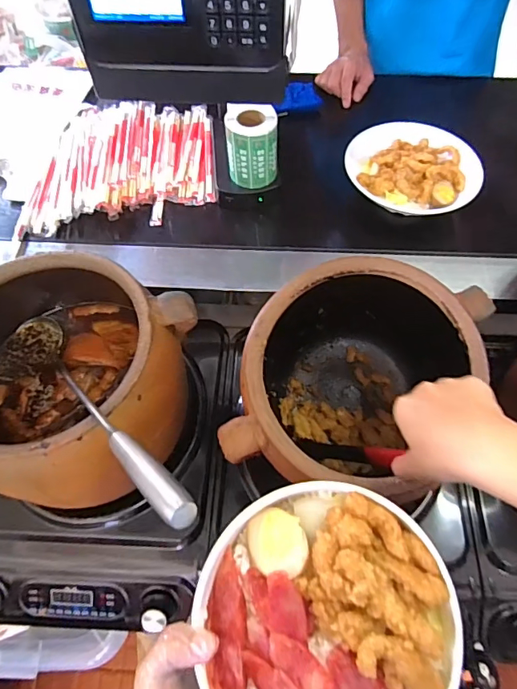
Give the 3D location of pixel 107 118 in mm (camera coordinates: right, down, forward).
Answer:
(-275, -413, 820)

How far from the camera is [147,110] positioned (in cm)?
85.6

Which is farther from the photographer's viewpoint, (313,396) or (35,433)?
(313,396)

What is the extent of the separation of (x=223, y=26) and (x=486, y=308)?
43.4 cm

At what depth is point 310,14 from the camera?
94.3 centimetres

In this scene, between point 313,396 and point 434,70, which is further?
point 434,70

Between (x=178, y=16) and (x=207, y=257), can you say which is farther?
(x=207, y=257)

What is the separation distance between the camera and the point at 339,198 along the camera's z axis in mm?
995

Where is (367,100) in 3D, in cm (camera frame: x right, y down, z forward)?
(23.4, -52.5, 94.7)

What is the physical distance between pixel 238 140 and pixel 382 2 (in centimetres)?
51.4

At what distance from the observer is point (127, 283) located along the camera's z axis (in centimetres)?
52.5

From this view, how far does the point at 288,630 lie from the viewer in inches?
12.24

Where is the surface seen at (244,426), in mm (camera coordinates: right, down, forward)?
(-13, 79, 478)

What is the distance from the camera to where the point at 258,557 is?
331mm

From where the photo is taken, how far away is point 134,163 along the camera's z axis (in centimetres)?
77.7

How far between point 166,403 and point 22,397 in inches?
7.53

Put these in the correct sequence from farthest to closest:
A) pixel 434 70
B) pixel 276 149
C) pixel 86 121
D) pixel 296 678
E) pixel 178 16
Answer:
pixel 434 70 > pixel 86 121 > pixel 276 149 > pixel 178 16 > pixel 296 678

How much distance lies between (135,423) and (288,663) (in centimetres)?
25.4

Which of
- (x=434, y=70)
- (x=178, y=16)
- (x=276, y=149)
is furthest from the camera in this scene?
(x=434, y=70)

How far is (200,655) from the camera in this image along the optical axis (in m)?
0.299

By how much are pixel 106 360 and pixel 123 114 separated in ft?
1.628

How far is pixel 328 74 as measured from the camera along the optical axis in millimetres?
869
